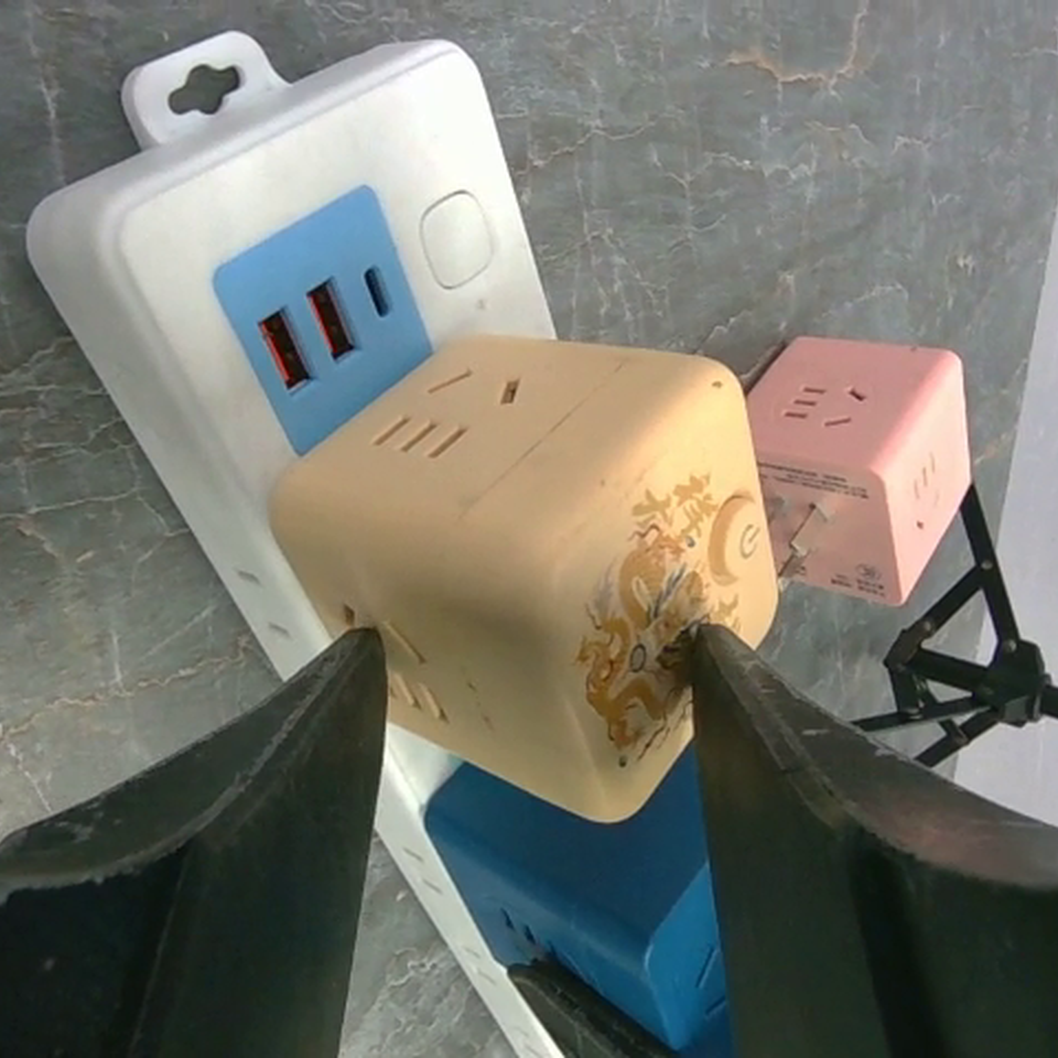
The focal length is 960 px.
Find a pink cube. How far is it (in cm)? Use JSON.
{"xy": [858, 402], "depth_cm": 29.1}
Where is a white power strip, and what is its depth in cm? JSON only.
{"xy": [300, 243], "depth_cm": 14.7}
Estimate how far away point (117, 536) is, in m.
0.167
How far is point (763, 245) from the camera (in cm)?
30.6
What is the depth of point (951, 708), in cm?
40.8
